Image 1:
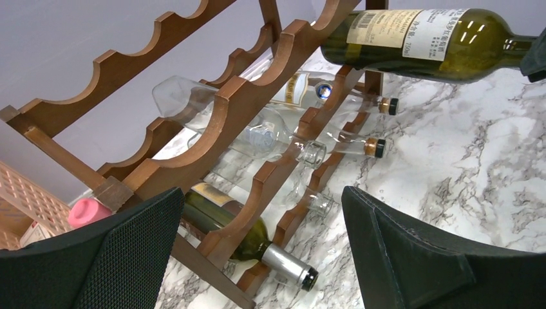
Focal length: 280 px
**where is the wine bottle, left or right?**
right

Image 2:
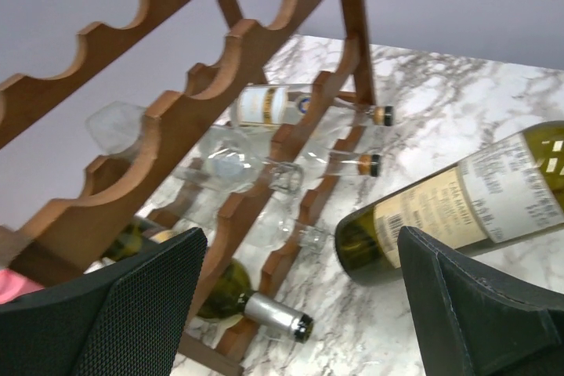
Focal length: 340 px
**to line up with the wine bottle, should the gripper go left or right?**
right

